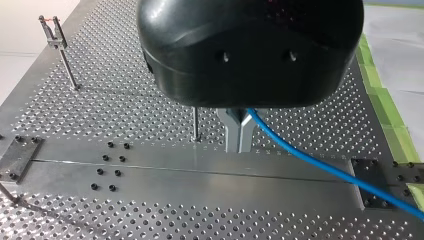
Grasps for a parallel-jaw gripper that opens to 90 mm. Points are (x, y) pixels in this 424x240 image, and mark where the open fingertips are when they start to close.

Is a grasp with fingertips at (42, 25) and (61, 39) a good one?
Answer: Yes

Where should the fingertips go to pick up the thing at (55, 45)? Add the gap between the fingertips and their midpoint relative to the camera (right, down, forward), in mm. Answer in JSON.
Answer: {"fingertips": [[37, 31], [68, 32]], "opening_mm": 58, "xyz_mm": [-304, -178, 576]}

